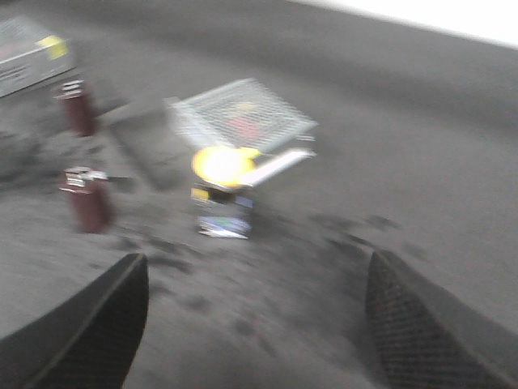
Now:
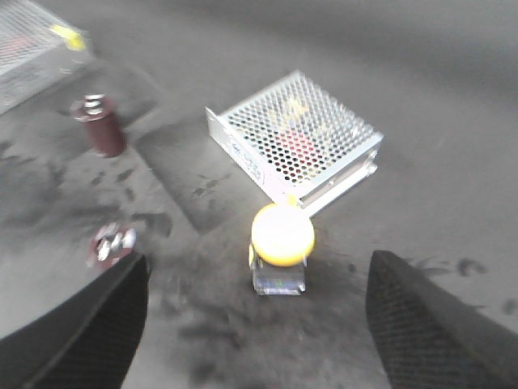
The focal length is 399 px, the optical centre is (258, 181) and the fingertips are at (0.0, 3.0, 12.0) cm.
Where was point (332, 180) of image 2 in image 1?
[275, 153]
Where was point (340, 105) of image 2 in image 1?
[283, 102]
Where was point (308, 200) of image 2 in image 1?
[254, 166]
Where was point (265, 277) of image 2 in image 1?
[211, 215]
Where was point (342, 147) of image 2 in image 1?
[284, 129]
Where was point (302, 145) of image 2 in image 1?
[249, 128]
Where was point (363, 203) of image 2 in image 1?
[301, 178]
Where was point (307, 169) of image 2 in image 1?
[253, 142]
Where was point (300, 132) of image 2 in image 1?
[247, 119]
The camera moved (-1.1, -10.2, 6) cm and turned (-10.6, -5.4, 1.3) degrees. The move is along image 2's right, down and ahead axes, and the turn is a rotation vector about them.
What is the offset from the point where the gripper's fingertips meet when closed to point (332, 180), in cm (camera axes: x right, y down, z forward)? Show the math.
Same point in image 1: (275, 153)
Lens distortion: small
Without the rotation = (275, 153) rotated by (10.6, 5.4, -1.3) degrees = (313, 75)
Disparity in y = 75 - 180 = -105 px
Pixels from centre = 75 - 181 = -106 px
Depth = (focal length * move down - pixels from centre * move ahead) / disparity = (399 * (-10.2) - (-106) * 6) / (-105) = (-4069.8 - (-636)) / (-105) = -3433.8 / (-105) = 32.7 cm
Right of the camera = (x - centre x) * depth / focal length = (332 - 258) * 32.7 / 399 = 6.1 cm
Down from the camera = (y - centre y) * depth / focal length = (180 - 181) * 32.7 / 399 = -0.1 cm
From the fingertips = (right, down, depth) - fingertips = (6.1, -0.1, 32.7) - (0.0, 3.0, 12.0) = (6.1, -3.1, 20.7) cm
Is that point where the fingertips would close? no
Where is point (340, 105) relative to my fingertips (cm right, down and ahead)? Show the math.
Same point in image 1: (283, 102)
Lens distortion: small
Without the rotation = (283, 102) rotated by (10.6, 5.4, -1.3) degrees = (321, 19)
Disparity in y = 19 - 105 = -86 px
Pixels from centre = 19 - 181 = -162 px
Depth = (focal length * move down - pixels from centre * move ahead) / disparity = (399 * (-10.2) - (-162) * 6) / (-86) = (-4069.8 - (-972)) / (-86) = -3097.8 / (-86) = 36.0 cm
Right of the camera = (x - centre x) * depth / focal length = (340 - 258) * 36.0 / 399 = 7.4 cm
Down from the camera = (y - centre y) * depth / focal length = (105 - 181) * 36.0 / 399 = -6.9 cm
From the fingertips = (right, down, depth) - fingertips = (7.4, -6.9, 36.0) - (0.0, 3.0, 12.0) = (7.4, -9.9, 24.0) cm
Is that point where the fingertips would close? no
